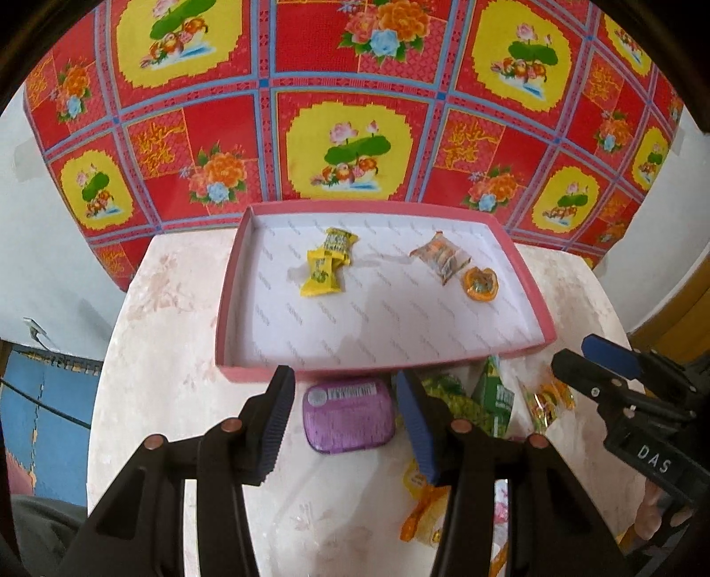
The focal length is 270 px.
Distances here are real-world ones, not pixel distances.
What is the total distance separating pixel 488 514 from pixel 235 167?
0.930ft

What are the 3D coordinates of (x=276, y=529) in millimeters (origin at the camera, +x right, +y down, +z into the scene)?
(-43, 146, 125)

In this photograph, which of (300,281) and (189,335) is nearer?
(189,335)

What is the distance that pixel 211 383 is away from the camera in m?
0.179

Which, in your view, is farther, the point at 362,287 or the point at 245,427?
the point at 362,287

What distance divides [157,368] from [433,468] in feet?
0.686

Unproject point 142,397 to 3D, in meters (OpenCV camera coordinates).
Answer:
(-0.159, 0.075, 0.161)

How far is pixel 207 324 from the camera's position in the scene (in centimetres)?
20.6

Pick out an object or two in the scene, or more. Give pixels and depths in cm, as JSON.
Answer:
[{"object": "pink-rimmed tray", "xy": [230, 311], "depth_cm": 19.6}, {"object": "orange jelly cup", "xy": [480, 283], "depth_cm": 23.4}, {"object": "purple packet", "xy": [348, 416], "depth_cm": 16.0}, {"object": "red floral cloth", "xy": [355, 88], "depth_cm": 16.9}, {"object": "green packet", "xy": [493, 399], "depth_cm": 14.7}, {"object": "pale marbled table", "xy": [177, 354], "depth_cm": 18.7}]

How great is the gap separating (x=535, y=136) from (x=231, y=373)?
0.350 metres

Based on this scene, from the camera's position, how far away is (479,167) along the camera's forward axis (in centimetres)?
23.2

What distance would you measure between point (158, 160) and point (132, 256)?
162mm

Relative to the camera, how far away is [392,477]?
152 mm

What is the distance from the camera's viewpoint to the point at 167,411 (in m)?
0.160

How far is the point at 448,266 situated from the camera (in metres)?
0.241

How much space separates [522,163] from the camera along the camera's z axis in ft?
0.718

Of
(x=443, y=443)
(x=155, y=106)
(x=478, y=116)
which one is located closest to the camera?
(x=443, y=443)

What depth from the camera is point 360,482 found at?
150 mm
